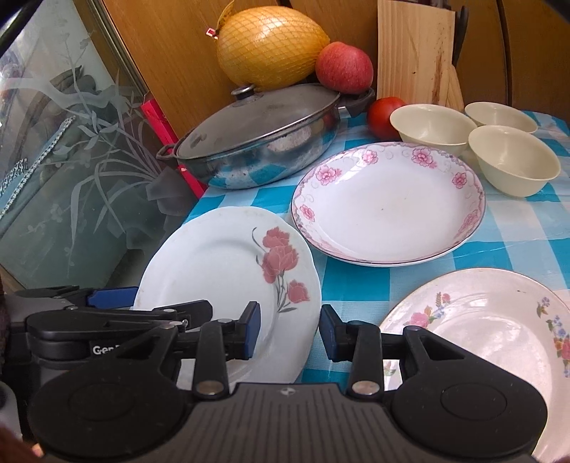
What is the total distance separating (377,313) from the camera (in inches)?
7.26

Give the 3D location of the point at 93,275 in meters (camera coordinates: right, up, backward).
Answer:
(-0.523, -0.075, -0.575)

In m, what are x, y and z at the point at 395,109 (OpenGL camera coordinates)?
(0.150, 0.191, -0.310)

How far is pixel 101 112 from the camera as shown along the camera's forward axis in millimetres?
526

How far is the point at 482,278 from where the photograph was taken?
0.154 metres

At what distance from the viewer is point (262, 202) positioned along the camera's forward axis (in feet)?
1.094

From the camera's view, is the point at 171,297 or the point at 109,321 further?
the point at 171,297

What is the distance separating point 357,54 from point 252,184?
0.232 m

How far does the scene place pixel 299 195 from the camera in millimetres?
260

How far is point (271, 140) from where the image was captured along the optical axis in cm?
28.2

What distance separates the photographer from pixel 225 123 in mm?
322

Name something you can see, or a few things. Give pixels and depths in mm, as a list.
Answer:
- pink-rimmed deep plate (388, 202): 250 mm
- flowered plate (491, 331): 135 mm

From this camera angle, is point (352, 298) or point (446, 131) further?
point (446, 131)

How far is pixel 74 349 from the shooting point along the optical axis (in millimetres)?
90

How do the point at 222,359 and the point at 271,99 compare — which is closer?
the point at 222,359

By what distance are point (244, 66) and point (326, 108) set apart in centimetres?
13.6

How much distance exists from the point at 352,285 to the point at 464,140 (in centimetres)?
24.5

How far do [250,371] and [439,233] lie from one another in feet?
0.600
